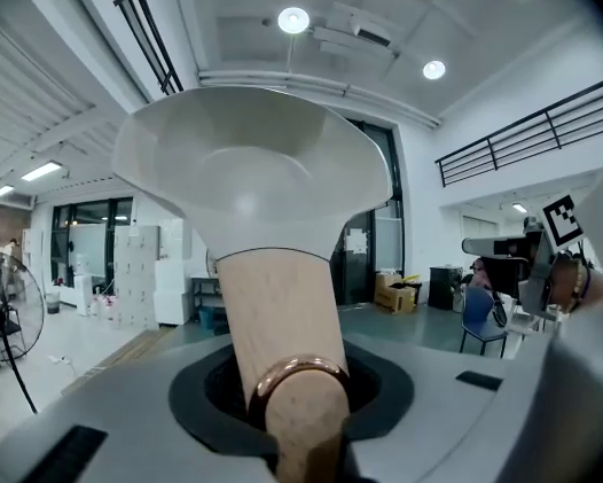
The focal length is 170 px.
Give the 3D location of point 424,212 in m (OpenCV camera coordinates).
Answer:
(3.351, -0.780, 4.212)

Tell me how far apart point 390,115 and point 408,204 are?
8.978 ft

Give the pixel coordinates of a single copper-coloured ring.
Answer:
(302, 374)

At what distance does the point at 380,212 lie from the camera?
4.326 m

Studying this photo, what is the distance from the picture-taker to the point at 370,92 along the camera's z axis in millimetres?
3565

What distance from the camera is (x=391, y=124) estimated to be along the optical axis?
4321 mm

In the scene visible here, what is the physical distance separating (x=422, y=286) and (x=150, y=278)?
565.8 cm

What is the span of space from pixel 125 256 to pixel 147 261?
0.491 metres

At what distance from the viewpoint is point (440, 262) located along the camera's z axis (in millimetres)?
4286

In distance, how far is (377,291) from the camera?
380.2 cm

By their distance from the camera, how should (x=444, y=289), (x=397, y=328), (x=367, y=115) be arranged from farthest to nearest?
(x=367, y=115) > (x=444, y=289) > (x=397, y=328)

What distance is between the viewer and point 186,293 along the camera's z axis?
245.1cm

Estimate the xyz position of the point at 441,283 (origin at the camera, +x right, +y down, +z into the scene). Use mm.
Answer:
(3093, 911, 3230)

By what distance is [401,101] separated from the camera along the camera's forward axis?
152.38 inches

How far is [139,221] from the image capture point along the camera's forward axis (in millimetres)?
2625

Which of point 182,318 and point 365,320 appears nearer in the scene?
point 182,318

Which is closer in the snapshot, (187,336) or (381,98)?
(187,336)

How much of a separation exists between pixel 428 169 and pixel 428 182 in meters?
0.471
